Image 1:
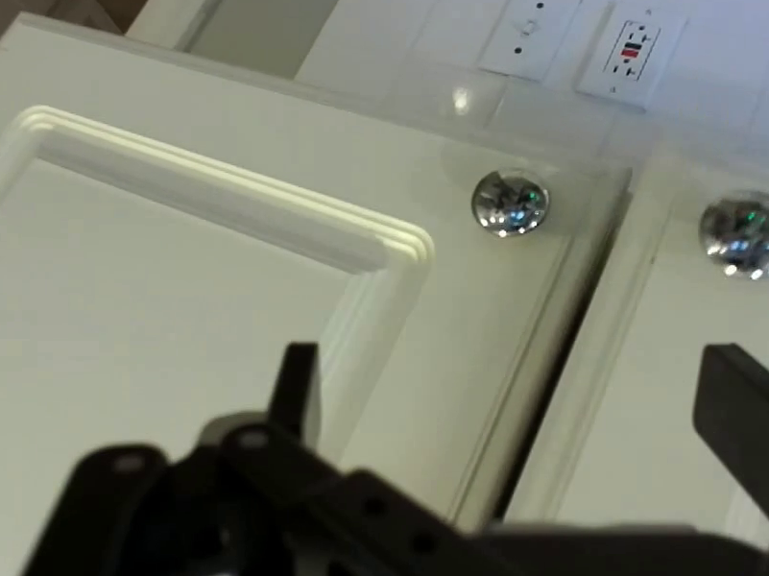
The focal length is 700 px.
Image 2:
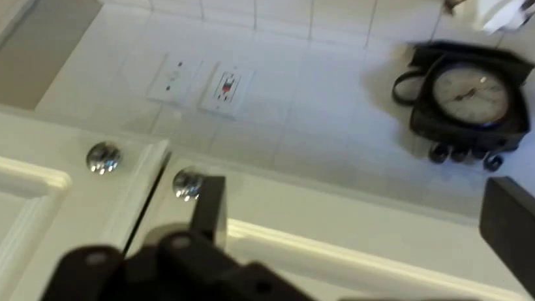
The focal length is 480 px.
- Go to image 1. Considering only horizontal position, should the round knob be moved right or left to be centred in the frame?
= left
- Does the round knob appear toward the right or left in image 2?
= left
